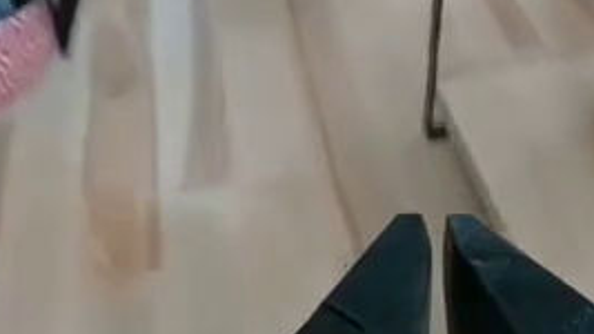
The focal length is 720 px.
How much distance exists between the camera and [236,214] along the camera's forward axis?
1.325 ft

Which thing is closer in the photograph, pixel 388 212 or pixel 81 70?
pixel 388 212

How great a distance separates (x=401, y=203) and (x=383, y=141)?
0.159 feet

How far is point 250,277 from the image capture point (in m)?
0.38

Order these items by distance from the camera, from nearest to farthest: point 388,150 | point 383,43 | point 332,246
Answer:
1. point 332,246
2. point 388,150
3. point 383,43

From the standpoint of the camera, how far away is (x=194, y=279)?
37.8 cm

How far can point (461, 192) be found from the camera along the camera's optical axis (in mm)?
400

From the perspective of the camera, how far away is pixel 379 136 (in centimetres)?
43.3

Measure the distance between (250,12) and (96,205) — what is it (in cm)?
18.9

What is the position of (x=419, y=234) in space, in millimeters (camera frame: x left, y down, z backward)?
(-17, 9, -97)

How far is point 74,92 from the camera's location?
482mm

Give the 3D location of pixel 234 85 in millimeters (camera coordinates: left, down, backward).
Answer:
(39, -53, -475)

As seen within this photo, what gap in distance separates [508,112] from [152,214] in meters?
0.20

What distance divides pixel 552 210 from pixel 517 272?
0.881 feet

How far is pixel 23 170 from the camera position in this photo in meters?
0.44

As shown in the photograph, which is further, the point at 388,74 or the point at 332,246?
the point at 388,74

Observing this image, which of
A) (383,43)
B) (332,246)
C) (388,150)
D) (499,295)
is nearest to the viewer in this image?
(499,295)

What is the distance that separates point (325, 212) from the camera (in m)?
0.40

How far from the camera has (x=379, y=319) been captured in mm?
72

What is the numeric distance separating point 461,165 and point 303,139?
9.5 cm

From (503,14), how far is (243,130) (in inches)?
8.15

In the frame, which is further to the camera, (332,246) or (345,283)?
(332,246)

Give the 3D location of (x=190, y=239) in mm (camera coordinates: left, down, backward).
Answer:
(55, 38, -395)
